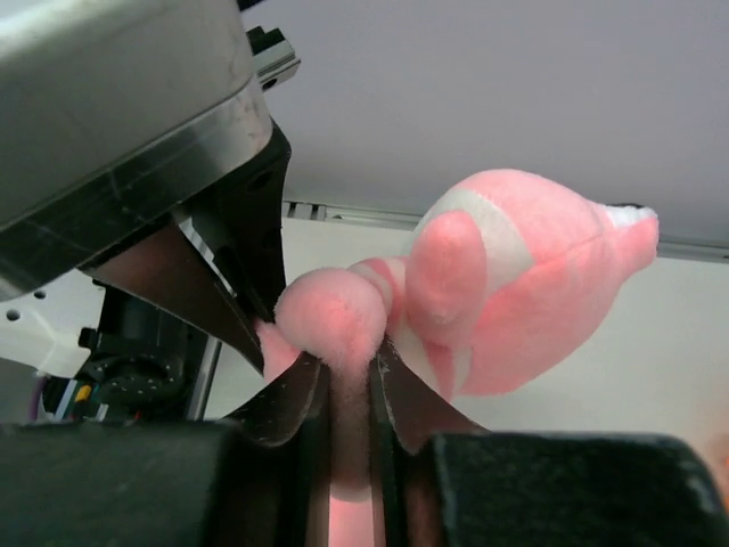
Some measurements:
What's the depth to point (639, 278)? No need to be exact.
=> Approximately 0.55 m
What's the depth to point (630, 83)? No need to be exact.
=> Approximately 0.46 m
What's the depth to point (264, 365)? No need to be exact.
=> Approximately 0.17 m
What's the depth to point (382, 124)? No need to be exact.
=> Approximately 0.53 m
What's the depth to point (442, 121)? No need to be exact.
=> Approximately 0.52 m
